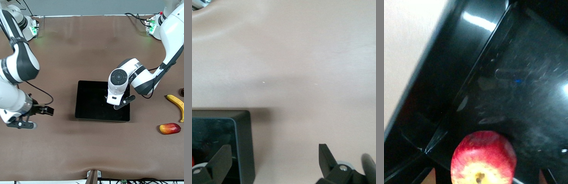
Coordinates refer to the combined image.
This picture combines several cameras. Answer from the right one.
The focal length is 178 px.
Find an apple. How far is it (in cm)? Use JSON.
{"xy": [483, 165], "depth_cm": 17.1}
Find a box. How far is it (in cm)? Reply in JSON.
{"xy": [556, 92], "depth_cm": 20.9}
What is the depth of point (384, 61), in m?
0.230
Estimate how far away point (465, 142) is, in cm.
18.7
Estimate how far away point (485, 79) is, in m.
0.214
